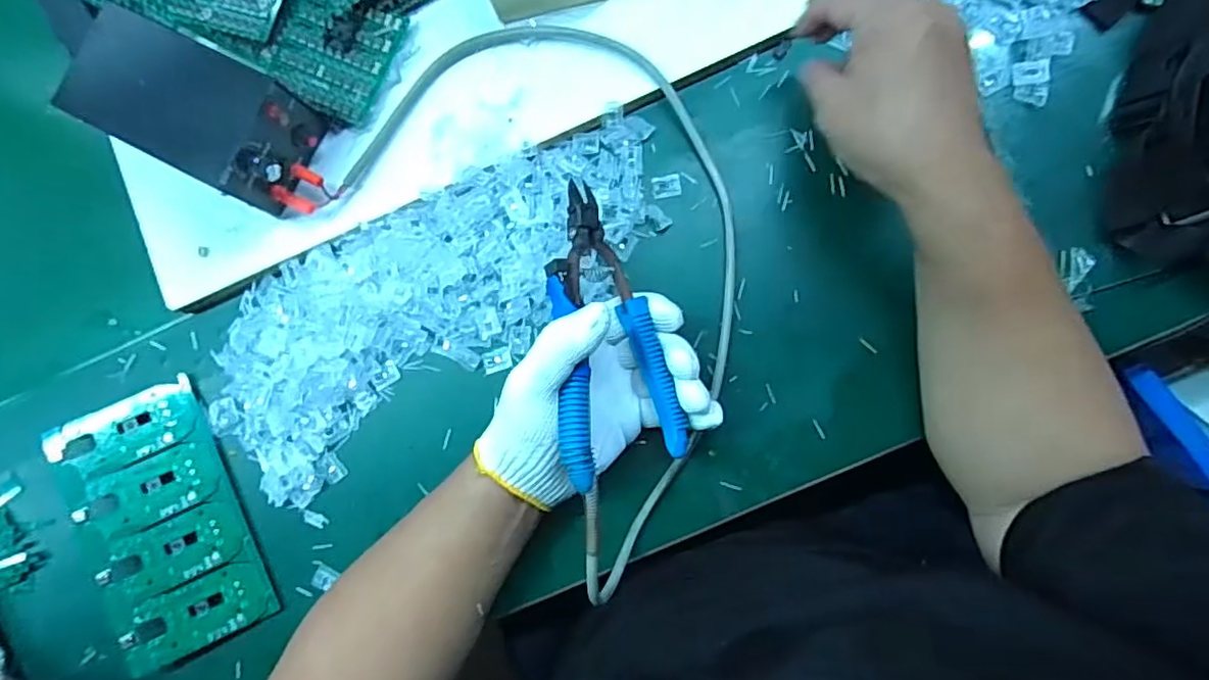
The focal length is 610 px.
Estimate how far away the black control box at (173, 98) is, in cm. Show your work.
Endpoints: (69, 63), (326, 189)
True size ≈ 19.5 cm
Size in the image = sqrt((326 - 69)^2 + (189 - 63)^2) = 286 px
Distance = focal length * true size / size in the image = 610 * 19.5 / 286 = 41.6 cm
